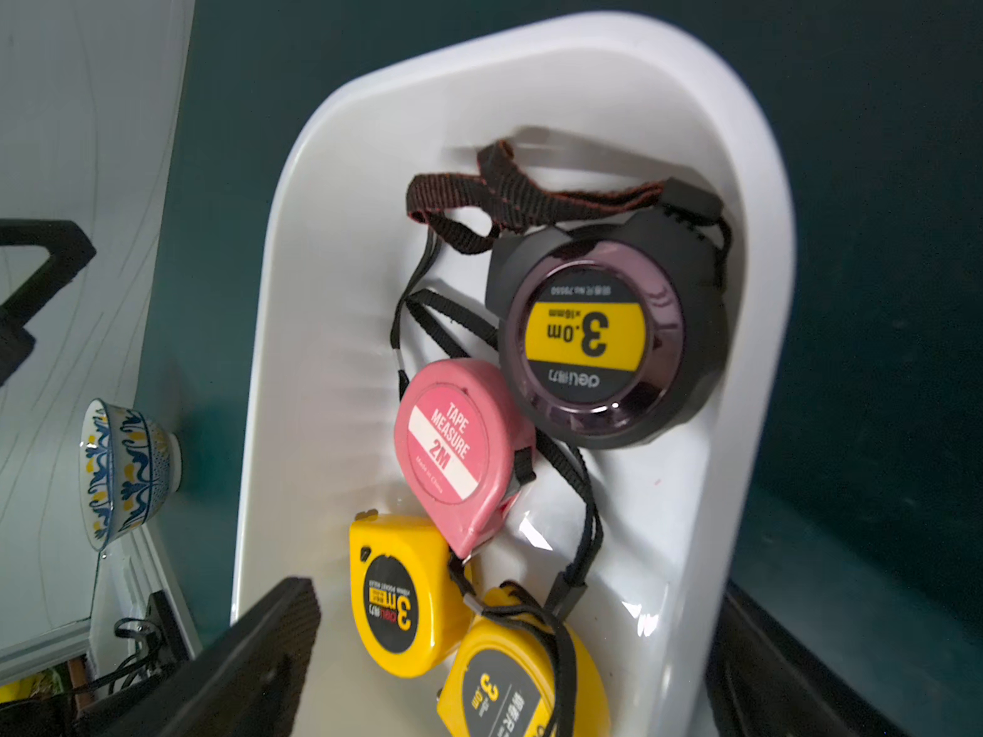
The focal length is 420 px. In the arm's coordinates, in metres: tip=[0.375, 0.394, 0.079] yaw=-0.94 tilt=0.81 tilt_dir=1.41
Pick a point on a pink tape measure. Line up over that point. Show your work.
Pink tape measure: pixel (462, 431)
Where the gripper would land: (611, 542)
Gap right in the image ≈ -0.043 m
Gap up in the image ≈ 0.035 m
Image right, in the arm's axes = (cos(yaw), sin(yaw)) = (cos(-0.94), sin(-0.94)) = (0.590, -0.808)
Image up, in the arm's axes = (-sin(yaw), cos(yaw)) = (0.808, 0.590)
Move = gap right × image right + gap up × image up = -0.043 × (0.590, -0.808) + 0.035 × (0.808, 0.590) = (0.003, 0.055) m
Target = tip + move = (0.375, 0.394) + (0.003, 0.055) = (0.378, 0.449) m
Distance to move = √(0.003² + 0.055²) = 0.055 m
Lined up to begin with (within 0.02 m)? 0.055 ≥ 0.02, so no
